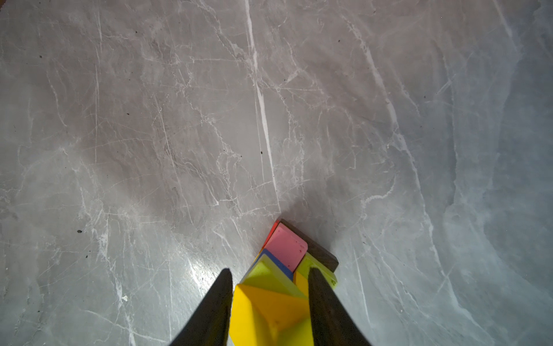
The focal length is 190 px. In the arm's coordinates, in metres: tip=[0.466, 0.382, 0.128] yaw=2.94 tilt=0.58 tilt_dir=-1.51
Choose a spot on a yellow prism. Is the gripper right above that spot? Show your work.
Yellow prism: at (269, 311)
Going straight down, the gripper lands at: (275, 258)
Gap right in the picture: about 0.001 m
Gap up in the picture: about -0.015 m
Picture right, in the arm's axes = (cos(yaw), sin(yaw)) = (cos(2.94), sin(2.94)) = (-0.980, 0.200)
Picture up, in the arm's axes = (-sin(yaw), cos(yaw)) = (-0.200, -0.980)
Move = gap right * picture right + gap up * picture up = 0.001 * (-0.980, 0.200) + (-0.015) * (-0.200, -0.980) = (0.002, 0.015) m
New position = tip + move = (0.466, 0.382) + (0.002, 0.015) = (0.468, 0.397) m
Length of the move = sqrt(0.002^2 + 0.015^2) = 0.015 m
Lined up (within 0.02 m)? 0.015 < 0.02, so yes
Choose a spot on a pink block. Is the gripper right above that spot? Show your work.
Pink block: at (286, 247)
Going straight down, the gripper lands at: (275, 258)
Gap right in the picture: about 0.004 m
Gap up in the picture: about -0.004 m
Picture right, in the arm's axes = (cos(yaw), sin(yaw)) = (cos(2.94), sin(2.94)) = (-0.980, 0.200)
Picture up, in the arm's axes = (-sin(yaw), cos(yaw)) = (-0.200, -0.980)
Move = gap right * picture right + gap up * picture up = 0.004 * (-0.980, 0.200) + (-0.004) * (-0.200, -0.980) = (-0.003, 0.005) m
New position = tip + move = (0.466, 0.382) + (-0.003, 0.005) = (0.463, 0.387) m
Length of the move = sqrt((-0.003)^2 + 0.005^2) = 0.006 m
Lined up (within 0.02 m)? 0.006 < 0.02, so yes
